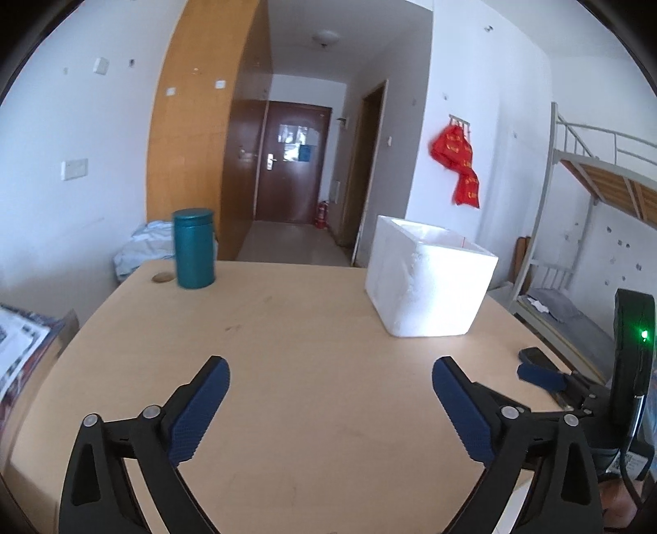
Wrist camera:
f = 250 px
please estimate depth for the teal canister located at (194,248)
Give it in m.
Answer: 0.41m
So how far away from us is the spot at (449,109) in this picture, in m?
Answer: 1.33m
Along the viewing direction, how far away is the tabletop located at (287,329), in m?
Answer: 0.38m
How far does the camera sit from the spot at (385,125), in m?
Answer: 1.92m
